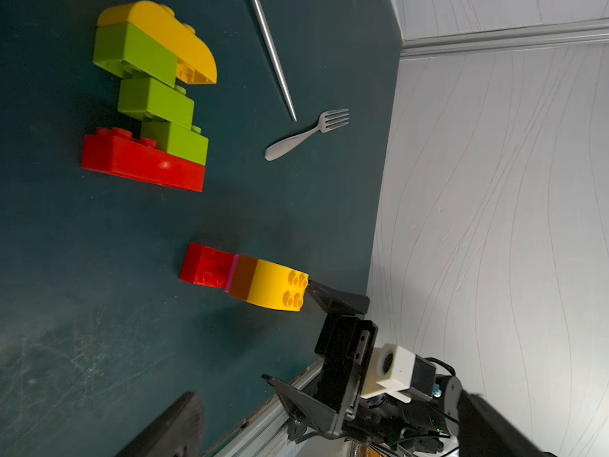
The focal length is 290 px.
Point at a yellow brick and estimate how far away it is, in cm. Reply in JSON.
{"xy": [279, 283], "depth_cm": 23.1}
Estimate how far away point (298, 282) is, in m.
0.245
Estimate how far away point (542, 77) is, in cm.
67.5
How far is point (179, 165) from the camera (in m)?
0.198
